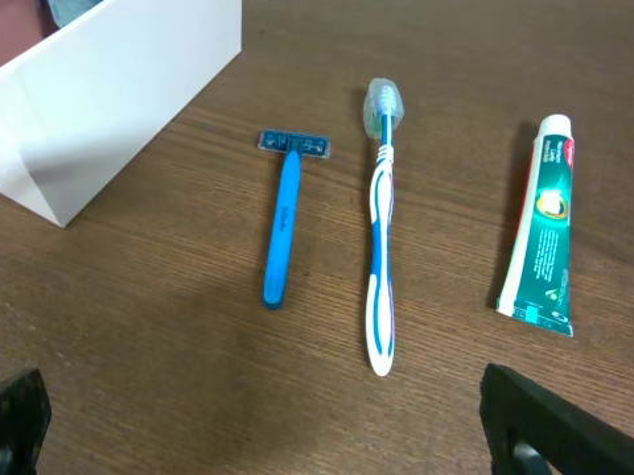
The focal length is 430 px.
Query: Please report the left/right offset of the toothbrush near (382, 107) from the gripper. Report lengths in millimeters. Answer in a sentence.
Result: The lateral move that lines the hand up with the toothbrush near (382, 107) is 78 millimeters to the right.
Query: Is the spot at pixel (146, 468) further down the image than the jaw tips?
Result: Yes.
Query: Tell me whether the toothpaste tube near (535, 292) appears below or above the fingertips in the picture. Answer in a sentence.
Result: In the picture, the toothpaste tube near (535, 292) is above the fingertips.
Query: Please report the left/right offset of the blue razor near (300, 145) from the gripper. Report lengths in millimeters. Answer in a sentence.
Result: The lateral move that lines the hand up with the blue razor near (300, 145) is 27 millimeters to the right.
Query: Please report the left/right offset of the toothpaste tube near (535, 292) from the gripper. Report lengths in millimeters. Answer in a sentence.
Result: The lateral move that lines the hand up with the toothpaste tube near (535, 292) is 138 millimeters to the right.
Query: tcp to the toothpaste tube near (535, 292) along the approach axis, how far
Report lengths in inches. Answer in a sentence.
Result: The along-axis distance from the fingertips to the toothpaste tube near (535, 292) works out to 4.2 inches.
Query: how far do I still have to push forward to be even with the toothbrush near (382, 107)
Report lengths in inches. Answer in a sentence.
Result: Along the tool axis, the toothbrush near (382, 107) sits beyond the tool tip by 7.9 inches.
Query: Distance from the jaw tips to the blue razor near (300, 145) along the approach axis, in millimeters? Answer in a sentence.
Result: To be level with the blue razor near (300, 145), the gripper must still advance 188 millimeters.
